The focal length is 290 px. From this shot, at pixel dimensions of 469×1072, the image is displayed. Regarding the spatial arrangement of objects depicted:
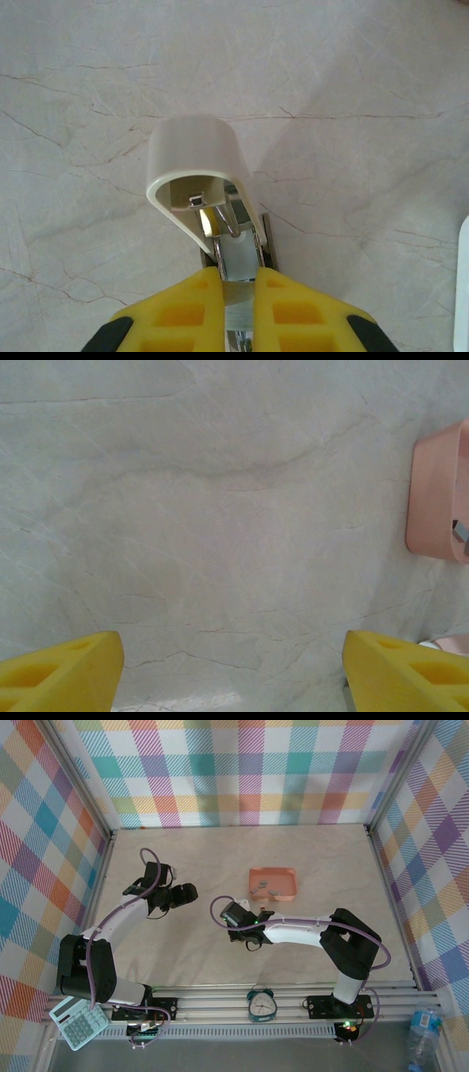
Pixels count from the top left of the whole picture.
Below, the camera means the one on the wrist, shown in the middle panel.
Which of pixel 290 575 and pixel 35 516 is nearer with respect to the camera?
pixel 35 516

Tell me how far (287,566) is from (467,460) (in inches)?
10.33

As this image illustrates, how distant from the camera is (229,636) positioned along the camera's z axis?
0.201 metres

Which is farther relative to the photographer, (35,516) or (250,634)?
(250,634)

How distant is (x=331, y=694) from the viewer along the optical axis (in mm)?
239

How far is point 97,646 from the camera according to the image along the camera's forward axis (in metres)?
0.077

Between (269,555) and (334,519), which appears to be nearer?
(269,555)

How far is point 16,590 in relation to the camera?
0.150 metres

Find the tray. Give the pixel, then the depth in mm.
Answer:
(432, 499), 255 mm

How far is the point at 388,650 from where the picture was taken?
7.3 centimetres

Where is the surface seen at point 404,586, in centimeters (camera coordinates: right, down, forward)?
(17.0, 4.8, 27.8)

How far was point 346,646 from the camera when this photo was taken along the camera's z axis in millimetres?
92

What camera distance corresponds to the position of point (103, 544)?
0.167m

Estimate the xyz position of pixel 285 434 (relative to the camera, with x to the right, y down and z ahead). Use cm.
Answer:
(4.2, -7.8, 22.1)

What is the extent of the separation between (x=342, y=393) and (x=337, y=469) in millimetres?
66

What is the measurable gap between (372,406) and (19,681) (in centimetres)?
30.5

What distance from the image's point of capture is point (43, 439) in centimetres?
15.5

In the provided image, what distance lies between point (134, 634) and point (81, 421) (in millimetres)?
128
